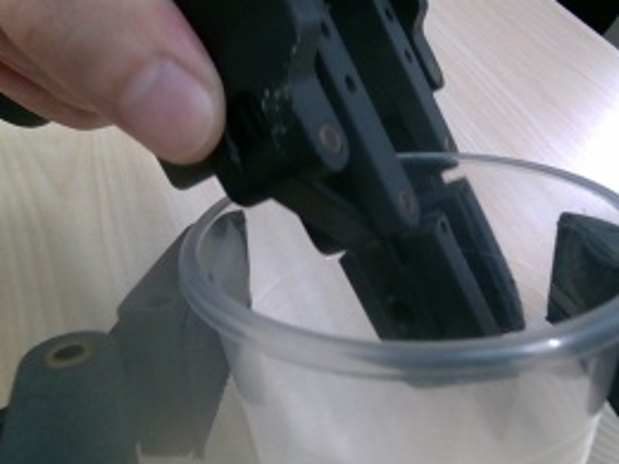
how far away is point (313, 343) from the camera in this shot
around 2.4 inches
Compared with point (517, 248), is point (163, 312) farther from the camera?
no
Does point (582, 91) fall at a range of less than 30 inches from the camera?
yes
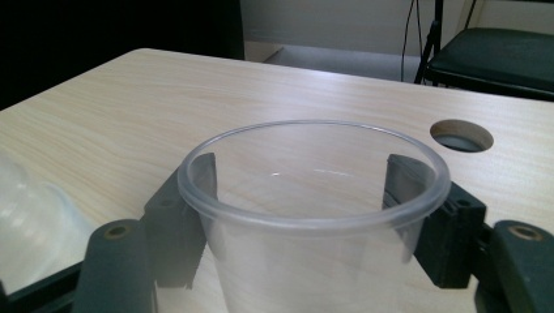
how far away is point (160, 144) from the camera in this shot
around 11.4 inches
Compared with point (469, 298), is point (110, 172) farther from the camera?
yes
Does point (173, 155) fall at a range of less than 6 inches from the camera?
no
